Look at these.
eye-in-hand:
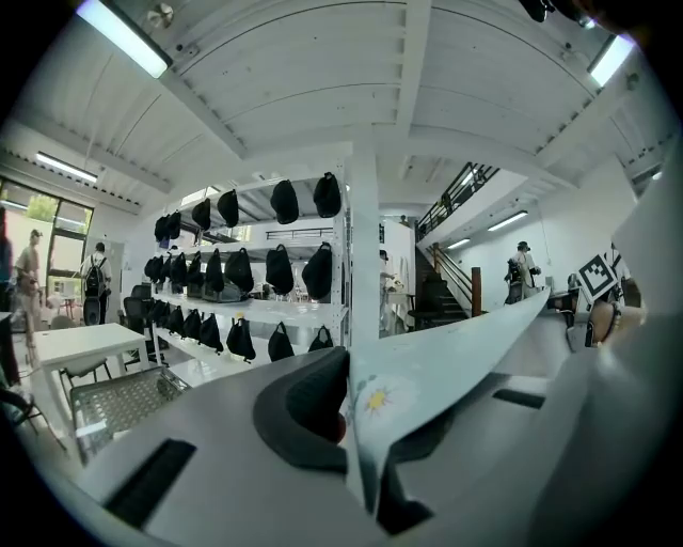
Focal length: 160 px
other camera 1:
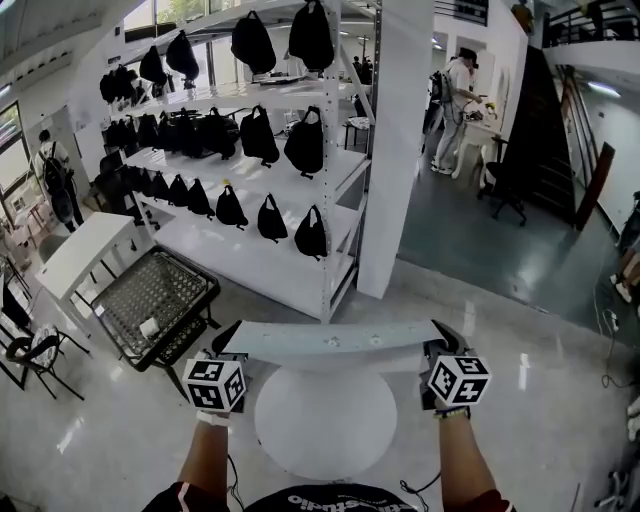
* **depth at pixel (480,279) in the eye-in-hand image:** 2.82m.
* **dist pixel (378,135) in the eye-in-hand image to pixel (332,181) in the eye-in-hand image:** 1.19m.
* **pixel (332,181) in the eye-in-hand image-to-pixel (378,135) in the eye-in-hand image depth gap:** 0.58m.
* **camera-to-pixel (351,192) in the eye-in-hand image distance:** 1.32m.
